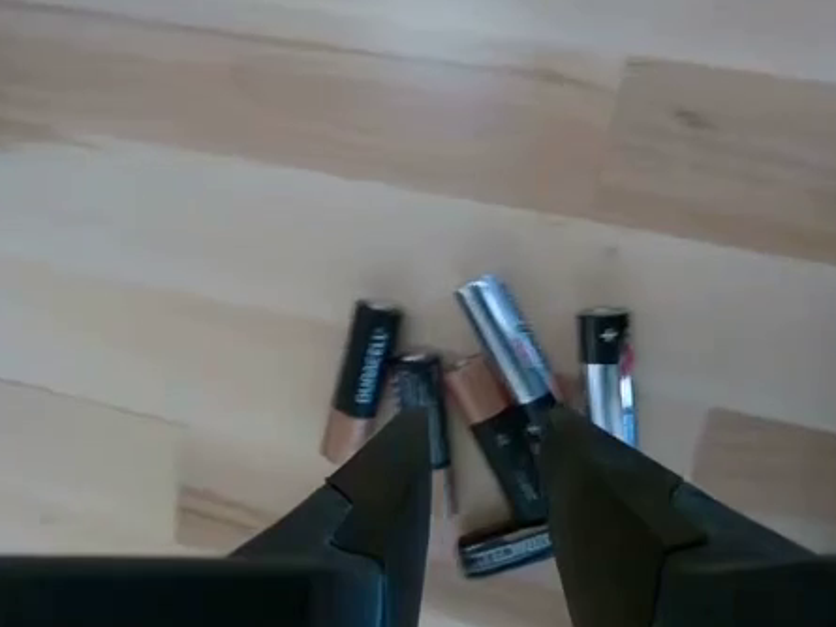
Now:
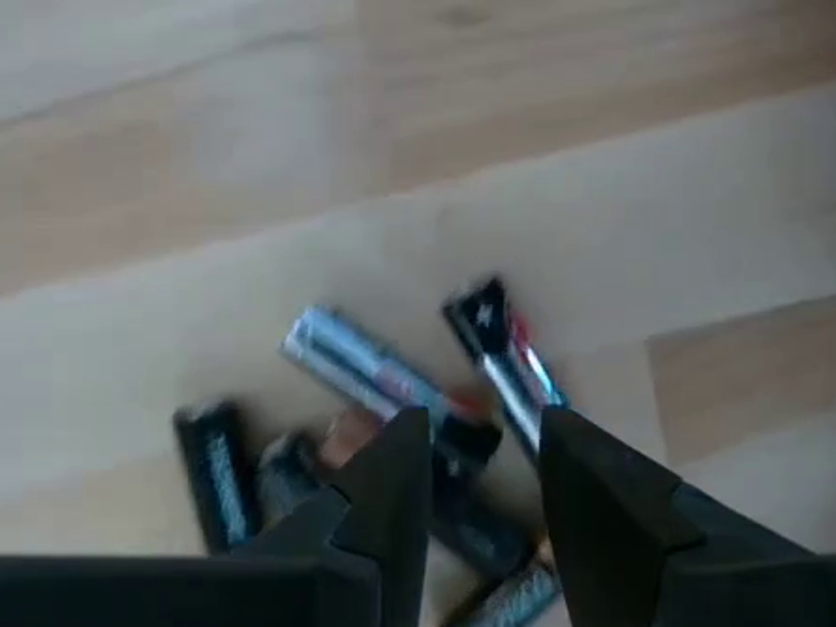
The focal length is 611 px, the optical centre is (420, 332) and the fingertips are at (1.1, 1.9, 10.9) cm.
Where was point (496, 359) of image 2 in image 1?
[600, 369]
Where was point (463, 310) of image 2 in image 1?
[594, 324]
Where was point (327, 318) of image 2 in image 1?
[495, 287]
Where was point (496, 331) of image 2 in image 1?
[612, 349]
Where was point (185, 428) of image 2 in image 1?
[362, 312]
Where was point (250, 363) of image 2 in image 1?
[421, 290]
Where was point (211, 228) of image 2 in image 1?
[440, 184]
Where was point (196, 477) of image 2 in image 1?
[351, 352]
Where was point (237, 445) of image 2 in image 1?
[391, 343]
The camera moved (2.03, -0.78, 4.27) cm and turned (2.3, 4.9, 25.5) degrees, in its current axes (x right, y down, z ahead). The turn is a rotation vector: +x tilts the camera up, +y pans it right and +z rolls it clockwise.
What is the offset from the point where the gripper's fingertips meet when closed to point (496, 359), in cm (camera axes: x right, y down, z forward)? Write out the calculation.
Match in image 1: (600, 369)
Lens distortion: small
Corrected for the turn = (600, 369) rotated by (-2.3, -4.9, -25.5) degrees = (550, 324)
Disparity in x = 550 − 496 = 54 px
Pixels from centre = 550 − 420 = 130 px
Depth = (focal length × move right − pixels from centre × move ahead) / disparity = (611 × 2.03 − 130 × 4.27) / 54 = (1240.33 − 555.1) / 54 = 685.23 / 54 = 12.7 cm
Right of the camera = (x − centre x) × depth / focal length = (496 − 420) × 12.7 / 611 = 1.6 cm
Down from the camera = (y − centre y) × depth / focal length = (359 − 332) × 12.7 / 611 = 0.6 cm
Offset = (right, down, depth) − fingertips = (1.6, 0.6, 12.7) − (1.1, 1.9, 10.9) = (0.5, -1.3, 1.8) cm
Between the fingers? no
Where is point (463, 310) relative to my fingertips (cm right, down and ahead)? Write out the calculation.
Match in image 1: (594, 324)
Lens distortion: small
Corrected for the turn = (594, 324) rotated by (-2.3, -4.9, -25.5) degrees = (526, 286)
Disparity in x = 526 − 463 = 63 px
Pixels from centre = 526 − 420 = 106 px
Depth = (focal length × move right − pixels from centre × move ahead) / disparity = (611 × 2.03 − 106 × 4.27) / 63 = (1240.33 − 452.62) / 63 = 787.71 / 63 = 12.5 cm
Right of the camera = (x − centre x) × depth / focal length = (463 − 420) × 12.5 / 611 = 0.9 cm
Down from the camera = (y − centre y) × depth / focal length = (310 − 332) × 12.5 / 611 = -0.5 cm
Offset = (right, down, depth) − fingertips = (0.9, -0.5, 12.5) − (1.1, 1.9, 10.9) = (-0.2, -2.4, 1.6) cm
Between the fingers? no
